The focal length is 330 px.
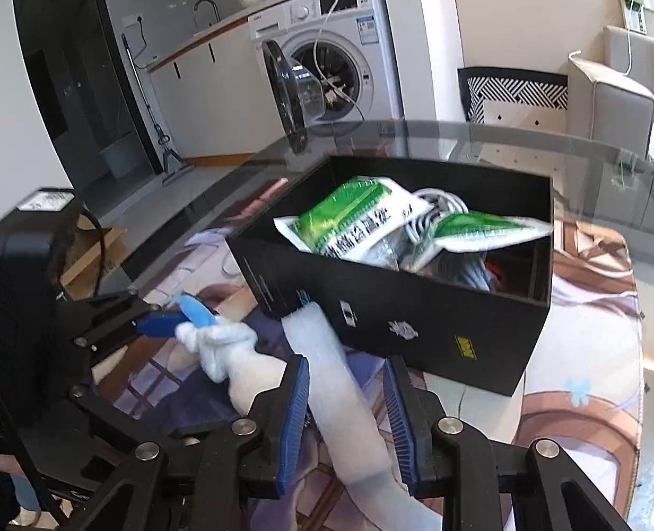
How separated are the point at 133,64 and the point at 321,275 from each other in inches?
97.40

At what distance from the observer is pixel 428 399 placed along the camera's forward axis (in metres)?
0.087

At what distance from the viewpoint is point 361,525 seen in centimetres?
11.5

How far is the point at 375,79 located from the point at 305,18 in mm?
378

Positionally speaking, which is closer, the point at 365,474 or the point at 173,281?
the point at 365,474

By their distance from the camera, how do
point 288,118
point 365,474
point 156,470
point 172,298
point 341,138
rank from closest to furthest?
point 156,470 < point 365,474 < point 172,298 < point 341,138 < point 288,118

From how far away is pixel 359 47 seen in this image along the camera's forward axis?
0.979 m

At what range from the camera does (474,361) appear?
0.141m

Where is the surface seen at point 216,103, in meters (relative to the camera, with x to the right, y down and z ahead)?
(-0.662, -0.963, 1.679)

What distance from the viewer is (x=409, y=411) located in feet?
0.268

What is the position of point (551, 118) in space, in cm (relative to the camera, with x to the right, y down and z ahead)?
(104.7, -72.2, 115.7)

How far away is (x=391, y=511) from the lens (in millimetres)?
117

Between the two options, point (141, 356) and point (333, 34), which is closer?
point (141, 356)

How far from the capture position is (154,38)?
1677 millimetres

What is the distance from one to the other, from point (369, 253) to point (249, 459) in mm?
135

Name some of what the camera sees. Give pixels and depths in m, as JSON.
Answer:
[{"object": "black box", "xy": [435, 327], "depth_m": 0.142}, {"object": "white foam strip", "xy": [356, 417], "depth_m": 0.144}]

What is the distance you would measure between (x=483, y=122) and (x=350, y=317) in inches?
63.51

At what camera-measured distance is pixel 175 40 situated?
180.3 cm
